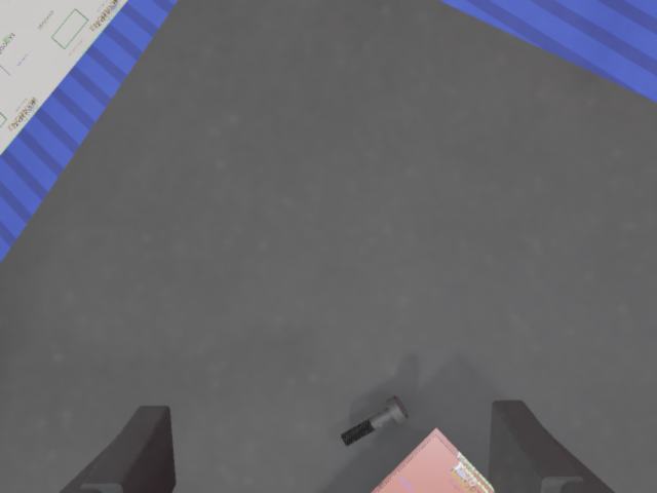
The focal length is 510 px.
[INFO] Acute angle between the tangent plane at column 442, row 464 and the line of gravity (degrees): 90
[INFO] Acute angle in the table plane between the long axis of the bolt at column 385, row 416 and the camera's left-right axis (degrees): 31
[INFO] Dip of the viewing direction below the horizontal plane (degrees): 74
